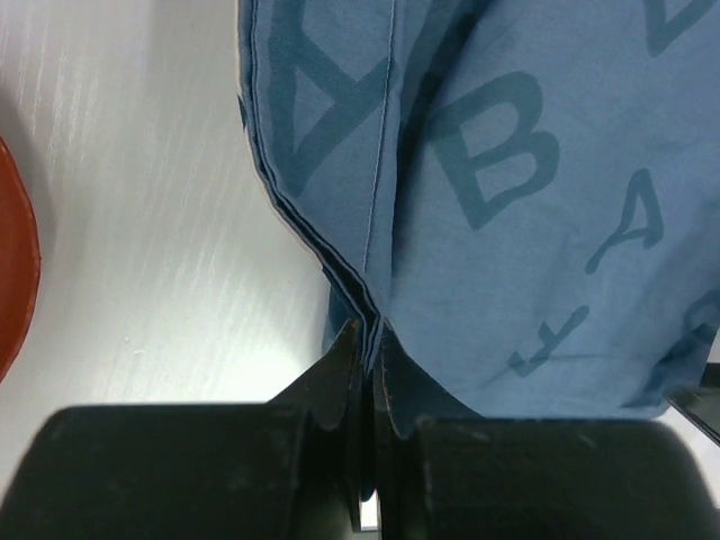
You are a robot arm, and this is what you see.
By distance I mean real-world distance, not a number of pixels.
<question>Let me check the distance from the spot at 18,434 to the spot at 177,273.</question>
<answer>0.088 meters.</answer>
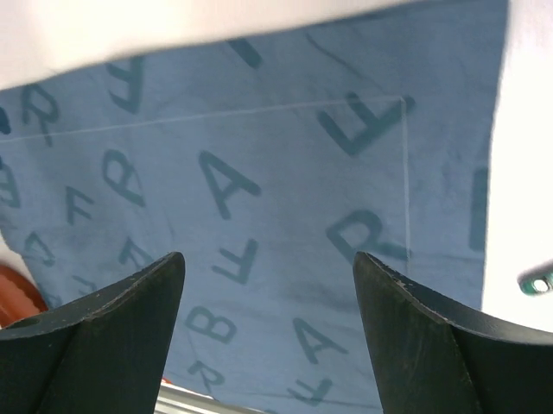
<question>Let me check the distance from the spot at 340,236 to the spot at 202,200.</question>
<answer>0.124 meters.</answer>
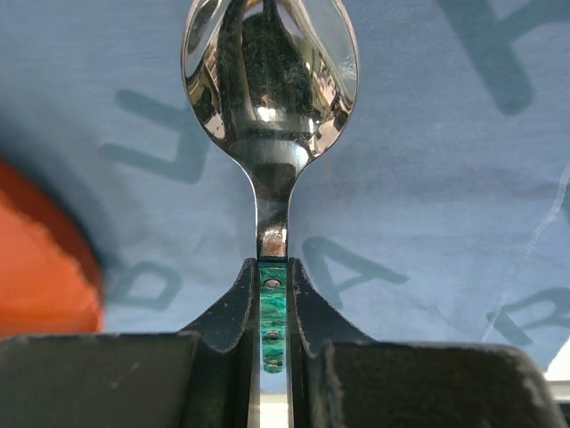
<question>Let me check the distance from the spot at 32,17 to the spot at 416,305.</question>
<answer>0.208 meters.</answer>
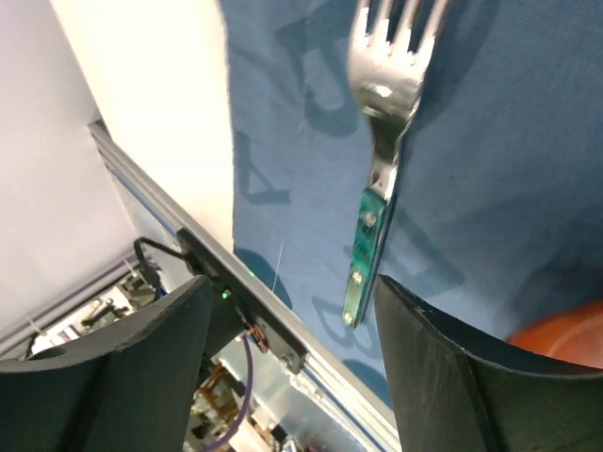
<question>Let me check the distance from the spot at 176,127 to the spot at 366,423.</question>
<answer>0.306 meters.</answer>
